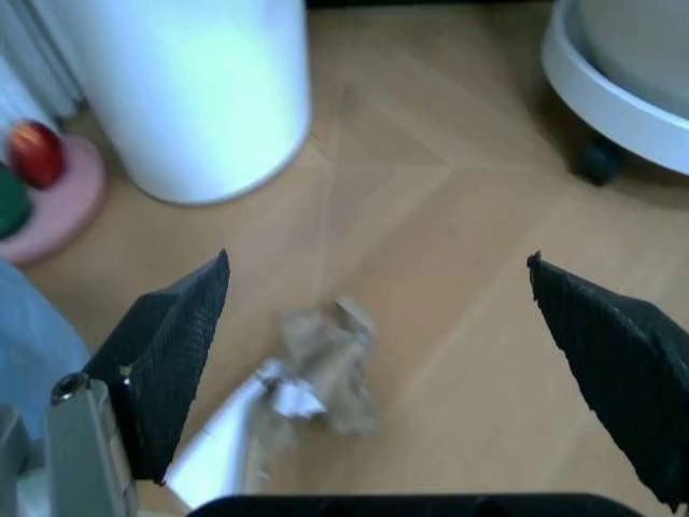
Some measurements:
Query: Please tell me the depth of the floor at pixel 441,334 as seen from the camera.
Result: Maybe 16.6 inches.
Query: Please tell me the depth of the point at 225,73 as seen from the camera.
Result: Maybe 16.5 inches.
Query: Please tell me the depth of the point at 333,333 as seen from the camera.
Result: Maybe 15.9 inches.
